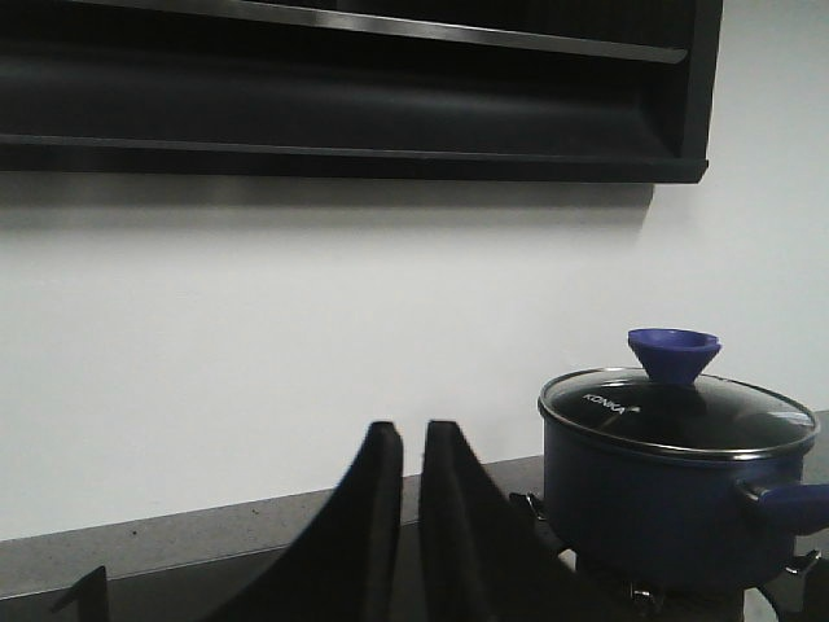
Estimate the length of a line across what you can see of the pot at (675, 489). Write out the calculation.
Actual size ≈ 16.2 cm
Edge pixels: (677, 331), (691, 590)
Size in the image = √((691 − 677)² + (590 − 331)²) = 259 px
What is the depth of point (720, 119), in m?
0.722
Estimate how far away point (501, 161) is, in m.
0.566
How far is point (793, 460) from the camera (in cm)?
35.0
